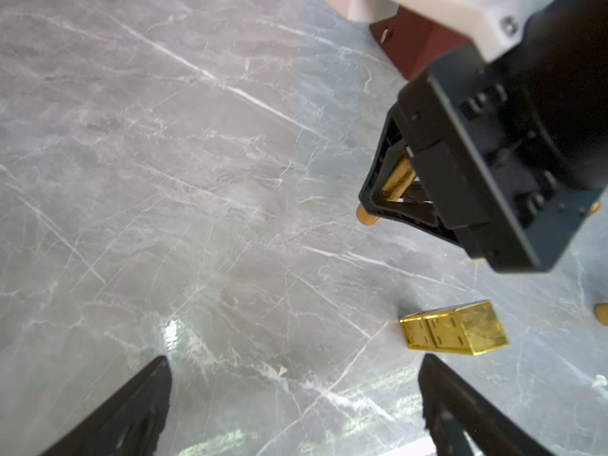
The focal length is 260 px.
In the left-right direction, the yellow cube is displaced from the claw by 89 millimeters to the right.
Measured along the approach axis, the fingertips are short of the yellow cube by 36 millimeters.
